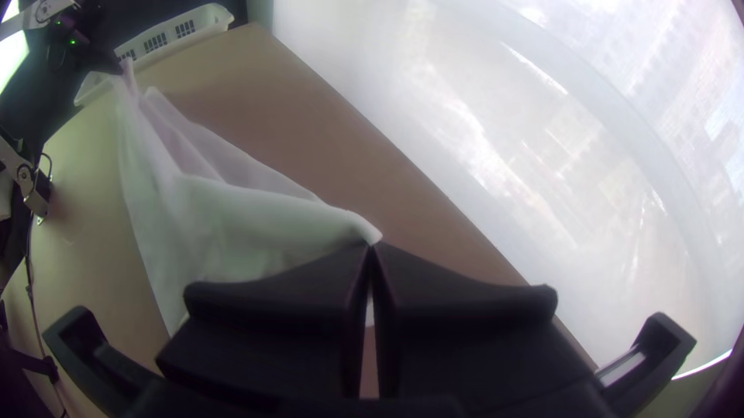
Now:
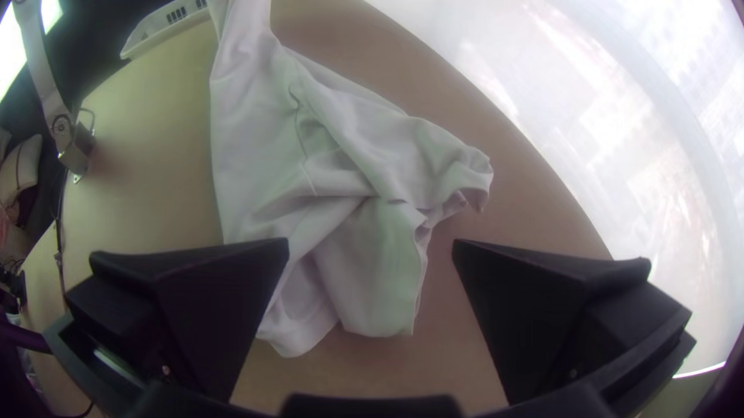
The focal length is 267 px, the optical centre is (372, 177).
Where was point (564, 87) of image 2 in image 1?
[486, 109]
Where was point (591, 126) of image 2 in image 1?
[518, 147]
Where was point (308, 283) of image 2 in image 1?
hidden
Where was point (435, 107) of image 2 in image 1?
[321, 153]
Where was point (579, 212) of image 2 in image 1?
[486, 248]
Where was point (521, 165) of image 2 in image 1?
[411, 205]
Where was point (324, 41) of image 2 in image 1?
[232, 91]
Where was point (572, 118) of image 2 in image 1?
[497, 141]
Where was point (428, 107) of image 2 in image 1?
[315, 153]
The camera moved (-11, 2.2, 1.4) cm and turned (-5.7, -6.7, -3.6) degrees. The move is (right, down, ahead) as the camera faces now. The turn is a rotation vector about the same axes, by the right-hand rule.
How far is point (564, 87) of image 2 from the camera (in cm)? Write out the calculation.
In image 1: (486, 109)
Lens distortion: too large to triangulate
Depth by eye ≈ 42.3 cm
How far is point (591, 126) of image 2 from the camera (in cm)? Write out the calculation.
In image 1: (518, 147)
Lens distortion: too large to triangulate
Depth by eye ≈ 39.9 cm
